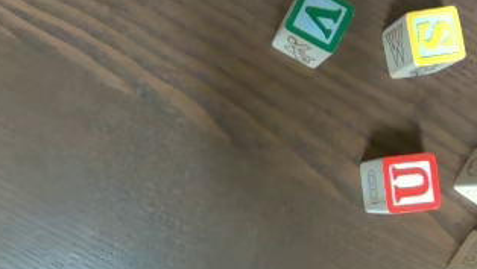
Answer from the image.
grip width for the yellow block at (433,25) (millimetres): 28
